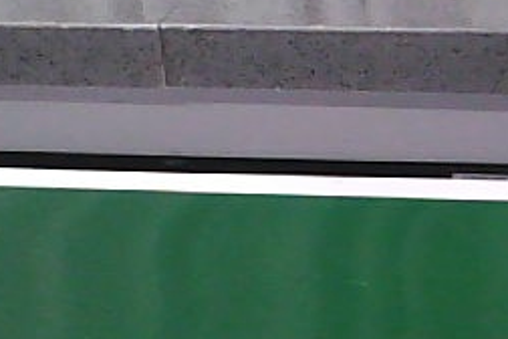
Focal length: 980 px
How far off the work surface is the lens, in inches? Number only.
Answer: 10.0
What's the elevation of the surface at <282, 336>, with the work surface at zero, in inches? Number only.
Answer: 2.6
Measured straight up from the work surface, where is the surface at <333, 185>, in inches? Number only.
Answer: 0.0
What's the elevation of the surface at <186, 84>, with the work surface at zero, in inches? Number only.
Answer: 2.3
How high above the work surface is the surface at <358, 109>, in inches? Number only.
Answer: 1.6
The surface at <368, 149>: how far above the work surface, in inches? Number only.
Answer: 0.6
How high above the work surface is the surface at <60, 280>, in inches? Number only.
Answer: 2.7
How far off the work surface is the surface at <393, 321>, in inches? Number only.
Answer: 2.6
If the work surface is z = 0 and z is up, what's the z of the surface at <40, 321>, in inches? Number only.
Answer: 2.7
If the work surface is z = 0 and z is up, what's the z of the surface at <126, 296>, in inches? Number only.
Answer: 2.7
